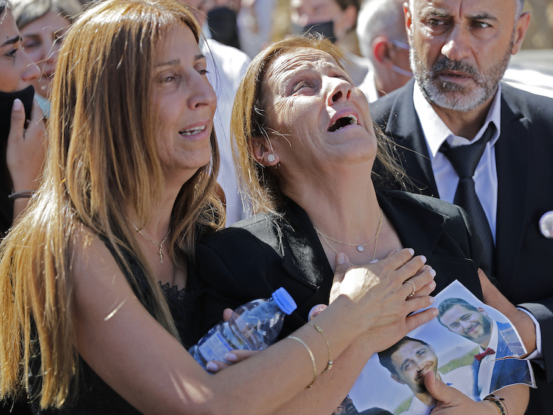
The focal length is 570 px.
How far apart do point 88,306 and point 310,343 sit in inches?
26.4

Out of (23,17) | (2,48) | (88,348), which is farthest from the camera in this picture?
(23,17)

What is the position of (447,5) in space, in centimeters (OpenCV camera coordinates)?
(83, -97, 274)

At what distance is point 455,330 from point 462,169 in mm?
905

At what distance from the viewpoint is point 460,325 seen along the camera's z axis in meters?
2.09

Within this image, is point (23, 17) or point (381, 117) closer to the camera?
point (381, 117)

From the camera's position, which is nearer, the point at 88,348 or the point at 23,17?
the point at 88,348

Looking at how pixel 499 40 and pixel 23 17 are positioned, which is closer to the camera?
pixel 499 40

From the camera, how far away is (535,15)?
800 cm

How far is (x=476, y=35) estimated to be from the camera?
277cm

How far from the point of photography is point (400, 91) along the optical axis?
302cm

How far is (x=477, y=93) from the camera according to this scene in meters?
2.76

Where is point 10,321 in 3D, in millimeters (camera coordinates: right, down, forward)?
(-893, 384, 1905)

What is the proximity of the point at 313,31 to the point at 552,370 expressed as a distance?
3515 mm

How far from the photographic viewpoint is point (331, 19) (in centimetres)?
552

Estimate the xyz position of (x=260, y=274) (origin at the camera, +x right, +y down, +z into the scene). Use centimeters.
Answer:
(-6, 24, 206)

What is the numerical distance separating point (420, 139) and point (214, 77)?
1550mm

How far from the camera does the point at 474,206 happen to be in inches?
104

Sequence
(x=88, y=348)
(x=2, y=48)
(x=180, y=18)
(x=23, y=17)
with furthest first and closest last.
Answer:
(x=23, y=17)
(x=2, y=48)
(x=180, y=18)
(x=88, y=348)

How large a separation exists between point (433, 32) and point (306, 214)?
124 centimetres

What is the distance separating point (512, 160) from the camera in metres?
2.73

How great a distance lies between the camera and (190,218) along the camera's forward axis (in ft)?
7.30

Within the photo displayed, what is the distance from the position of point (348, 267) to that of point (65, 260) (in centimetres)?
96
